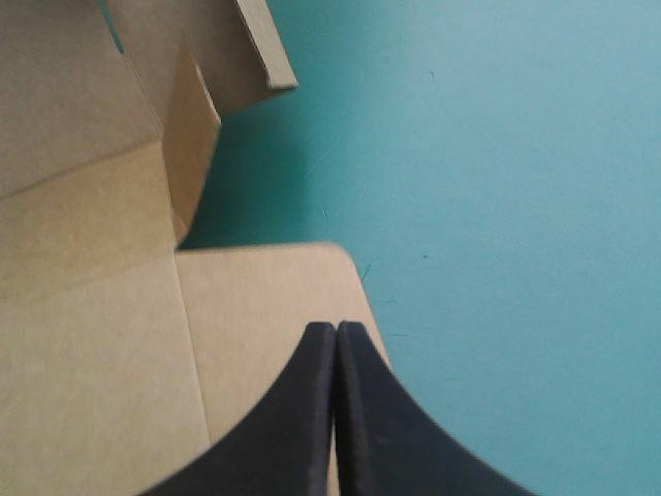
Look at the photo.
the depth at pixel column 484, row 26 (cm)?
~44.2cm
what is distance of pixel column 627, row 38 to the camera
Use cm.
~42.1cm
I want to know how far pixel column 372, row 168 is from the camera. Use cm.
~36.6cm
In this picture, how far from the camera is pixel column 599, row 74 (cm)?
~40.1cm
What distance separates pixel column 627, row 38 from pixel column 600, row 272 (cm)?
~22.7cm
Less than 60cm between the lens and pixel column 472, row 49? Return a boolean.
true
